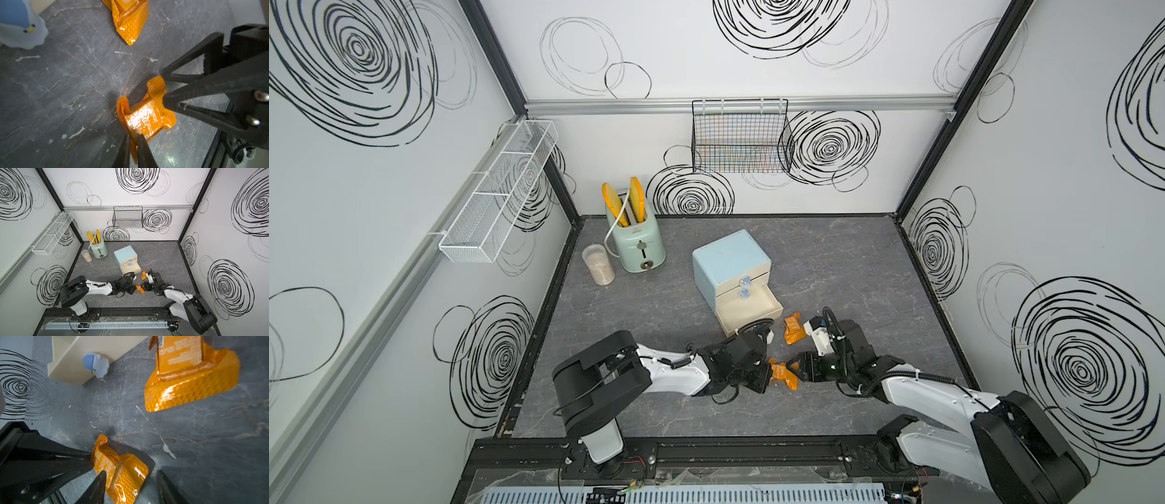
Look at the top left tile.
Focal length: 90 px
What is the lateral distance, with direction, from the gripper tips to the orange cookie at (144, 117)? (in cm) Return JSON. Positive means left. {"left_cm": -1.2}
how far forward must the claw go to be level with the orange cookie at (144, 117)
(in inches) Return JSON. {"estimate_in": 0.5}
